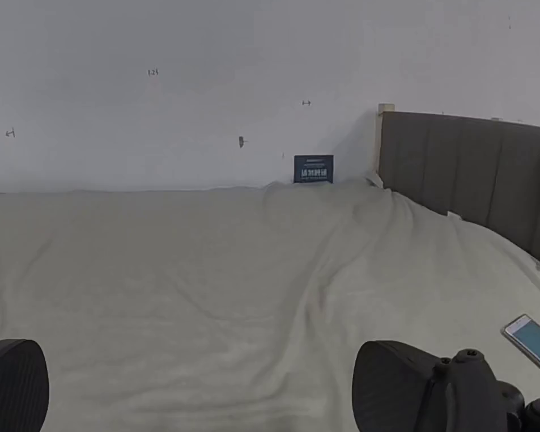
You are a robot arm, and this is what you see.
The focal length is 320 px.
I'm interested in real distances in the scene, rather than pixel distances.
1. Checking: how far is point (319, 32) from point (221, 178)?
about 737 mm
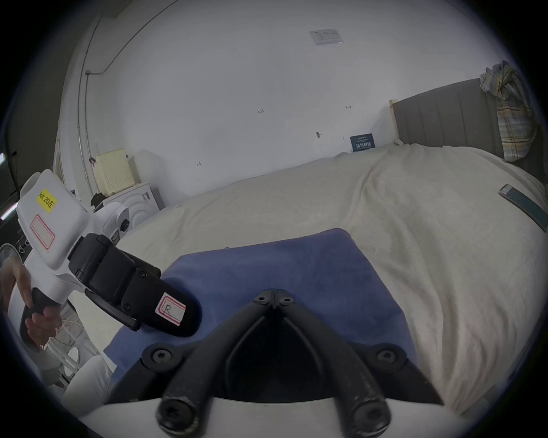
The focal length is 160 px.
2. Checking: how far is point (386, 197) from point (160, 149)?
about 1769 mm
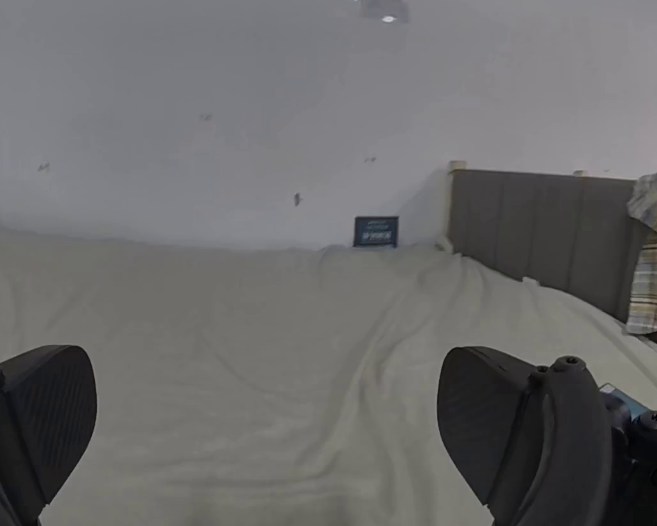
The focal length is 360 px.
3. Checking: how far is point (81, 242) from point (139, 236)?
about 231 mm
